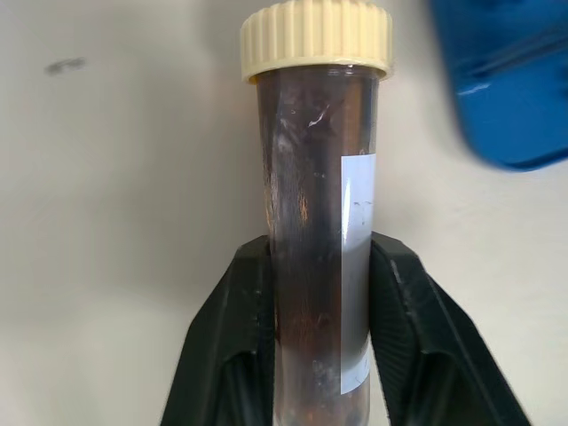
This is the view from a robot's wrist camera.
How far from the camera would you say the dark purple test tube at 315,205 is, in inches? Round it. In this image, the depth of the dark purple test tube at 315,205 is roughly 3 inches.
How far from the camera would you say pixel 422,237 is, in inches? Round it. In this image, the depth of pixel 422,237 is roughly 4 inches.
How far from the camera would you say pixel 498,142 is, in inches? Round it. In this image, the depth of pixel 498,142 is roughly 4 inches.
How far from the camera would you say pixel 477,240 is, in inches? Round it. In this image, the depth of pixel 477,240 is roughly 4 inches.
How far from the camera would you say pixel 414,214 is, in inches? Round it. In this image, the depth of pixel 414,214 is roughly 4 inches.
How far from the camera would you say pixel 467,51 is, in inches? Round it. In this image, the depth of pixel 467,51 is roughly 4 inches.
